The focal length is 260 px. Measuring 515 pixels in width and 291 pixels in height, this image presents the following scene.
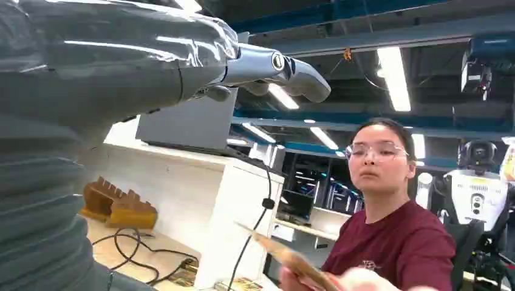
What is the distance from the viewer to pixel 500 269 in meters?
1.49
